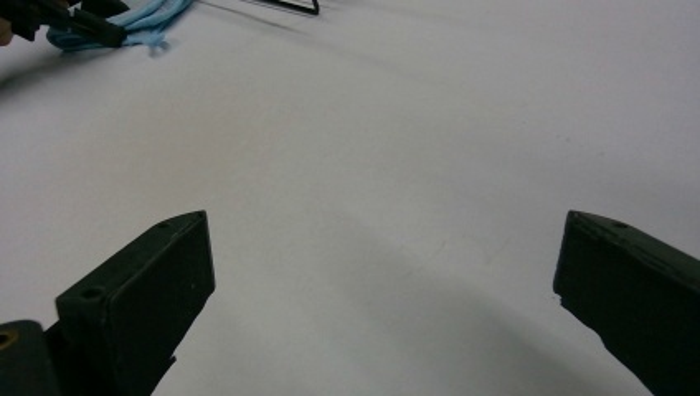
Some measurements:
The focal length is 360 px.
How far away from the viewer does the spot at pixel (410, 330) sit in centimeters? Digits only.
13

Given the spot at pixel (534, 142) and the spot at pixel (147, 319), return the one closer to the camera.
spot at pixel (147, 319)

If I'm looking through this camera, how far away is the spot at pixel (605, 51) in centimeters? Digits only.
20

